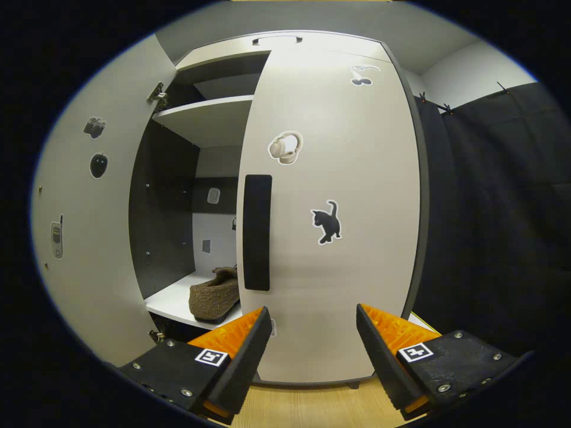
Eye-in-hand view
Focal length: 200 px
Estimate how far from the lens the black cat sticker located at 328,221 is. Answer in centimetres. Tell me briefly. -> Approximately 22.4 cm.
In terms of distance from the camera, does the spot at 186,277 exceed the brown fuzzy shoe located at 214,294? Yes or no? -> Yes
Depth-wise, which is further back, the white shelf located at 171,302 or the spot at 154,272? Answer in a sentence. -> The spot at 154,272 is the more distant one.
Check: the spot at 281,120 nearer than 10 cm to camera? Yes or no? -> No
